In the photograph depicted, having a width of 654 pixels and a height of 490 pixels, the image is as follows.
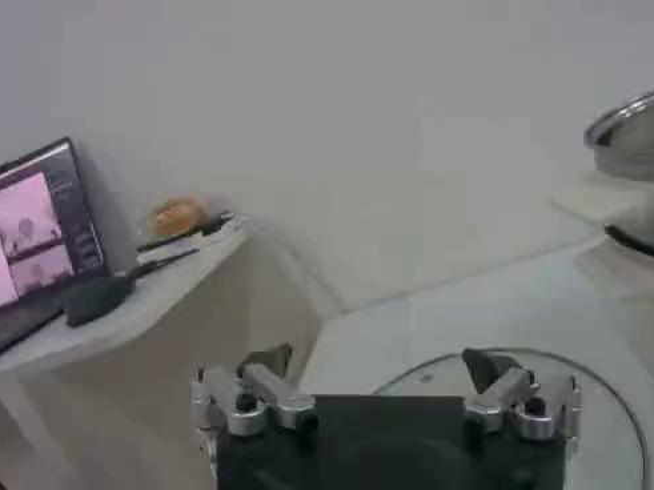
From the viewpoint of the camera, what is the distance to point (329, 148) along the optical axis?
684 millimetres

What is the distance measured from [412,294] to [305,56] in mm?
403

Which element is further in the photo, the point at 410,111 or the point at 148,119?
the point at 148,119

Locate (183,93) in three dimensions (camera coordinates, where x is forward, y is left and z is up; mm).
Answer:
(709, 223, 237)

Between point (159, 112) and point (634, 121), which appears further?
point (159, 112)

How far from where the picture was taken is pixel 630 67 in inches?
22.22

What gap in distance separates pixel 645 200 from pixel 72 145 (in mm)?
815

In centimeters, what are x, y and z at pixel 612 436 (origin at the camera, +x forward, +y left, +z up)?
(33.2, -22.9, -15.4)

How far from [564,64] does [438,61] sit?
17.1cm

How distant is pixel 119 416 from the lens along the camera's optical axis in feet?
3.02

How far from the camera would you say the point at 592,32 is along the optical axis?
56.2 centimetres

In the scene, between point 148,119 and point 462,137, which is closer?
point 462,137

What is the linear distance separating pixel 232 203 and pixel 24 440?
1.825 ft

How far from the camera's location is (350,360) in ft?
1.98

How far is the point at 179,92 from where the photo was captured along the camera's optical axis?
71.0 centimetres

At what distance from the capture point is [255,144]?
707 millimetres

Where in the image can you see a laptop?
[13,240]

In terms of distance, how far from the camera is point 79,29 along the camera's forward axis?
0.71 m
